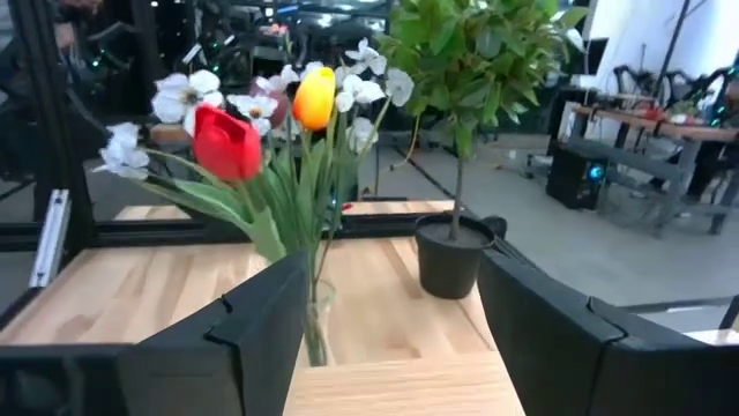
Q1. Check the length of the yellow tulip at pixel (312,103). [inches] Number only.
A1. 1.7

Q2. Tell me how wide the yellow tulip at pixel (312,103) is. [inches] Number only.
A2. 1.1

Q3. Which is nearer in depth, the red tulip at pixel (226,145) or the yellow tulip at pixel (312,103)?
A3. red tulip

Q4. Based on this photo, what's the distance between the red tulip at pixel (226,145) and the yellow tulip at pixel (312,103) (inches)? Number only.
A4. 3.0

